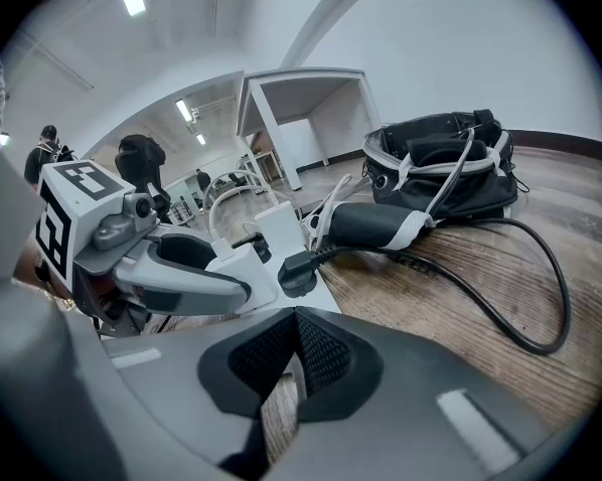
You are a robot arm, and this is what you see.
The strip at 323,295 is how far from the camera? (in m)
0.127 meters.
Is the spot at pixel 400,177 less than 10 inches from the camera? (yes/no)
yes
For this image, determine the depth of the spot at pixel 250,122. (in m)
Close to 1.099 meters.
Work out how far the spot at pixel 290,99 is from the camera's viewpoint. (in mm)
That's 958 millimeters.
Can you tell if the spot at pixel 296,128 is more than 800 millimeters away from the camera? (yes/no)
yes
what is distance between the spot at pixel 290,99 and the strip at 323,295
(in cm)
Somewhere around 147.1 centimeters.
